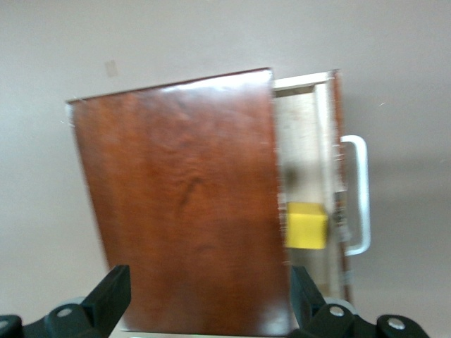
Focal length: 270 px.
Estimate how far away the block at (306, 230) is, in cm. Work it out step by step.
Physical size ≈ 6.2 cm
Edge pixels: (305, 248), (308, 202)
Size in pixels = √((308 - 305)² + (248 - 202)²) = 46 px
Depth = focal length × physical size / size in pixels = 270 × 6.2 / 46 = 36.4 cm
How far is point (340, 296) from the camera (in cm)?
37.5
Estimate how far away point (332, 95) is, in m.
0.318
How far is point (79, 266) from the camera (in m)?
0.670
